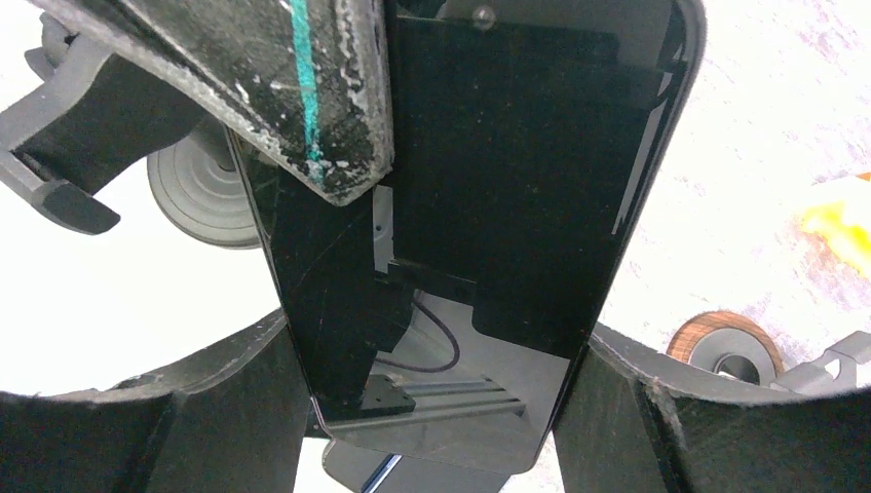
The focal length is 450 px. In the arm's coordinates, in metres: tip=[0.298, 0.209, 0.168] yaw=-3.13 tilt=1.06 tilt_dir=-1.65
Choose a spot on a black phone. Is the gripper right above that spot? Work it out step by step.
Black phone: at (493, 175)
Where the gripper would land: (428, 297)
Error right in the image ≈ 0.000 m
Error up in the image ≈ 0.016 m
Image right, in the arm's axes = (cos(yaw), sin(yaw)) = (cos(-3.13), sin(-3.13)) = (-1.000, -0.012)
Image up, in the arm's axes = (-sin(yaw), cos(yaw)) = (0.012, -1.000)
Move = error right · image right + error up · image up = 0.000 · (-1.000, -0.012) + 0.016 · (0.012, -1.000) = (0.000, -0.016) m
New position = tip + move = (0.298, 0.209) + (0.000, -0.016) = (0.298, 0.193) m
Length of the move = √(0.000² + (-0.016)²) = 0.016 m
Lined up (within 0.02 m)? 0.016 < 0.02, so yes
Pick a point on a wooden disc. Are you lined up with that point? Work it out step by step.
Wooden disc: at (691, 334)
Where the gripper would land: (428, 297)
Error right in the image ≈ 0.213 m
Error up in the image ≈ -0.018 m
Image right, in the arm's axes = (cos(yaw), sin(yaw)) = (cos(-3.13), sin(-3.13)) = (-1.000, -0.012)
Image up, in the arm's axes = (-sin(yaw), cos(yaw)) = (0.012, -1.000)
Move = error right · image right + error up · image up = 0.213 · (-1.000, -0.012) + (-0.018) · (0.012, -1.000) = (-0.213, 0.015) m
New position = tip + move = (0.298, 0.209) + (-0.213, 0.015) = (0.085, 0.224) m
Length of the move = √((-0.213)² + 0.015²) = 0.214 m
Lined up (within 0.02 m)? 0.214 ≥ 0.02, so no
